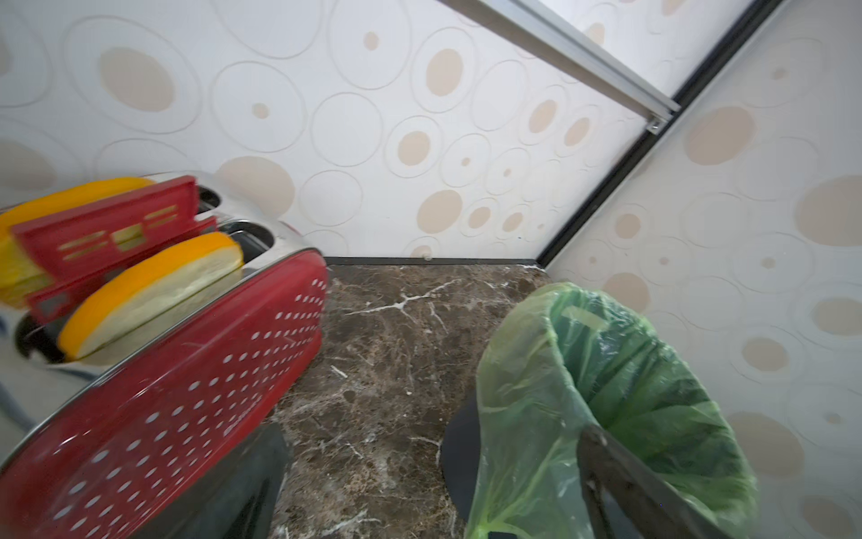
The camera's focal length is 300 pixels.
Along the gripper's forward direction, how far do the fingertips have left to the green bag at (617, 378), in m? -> 0.195
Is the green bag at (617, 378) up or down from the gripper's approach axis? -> down
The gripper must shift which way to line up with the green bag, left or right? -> right
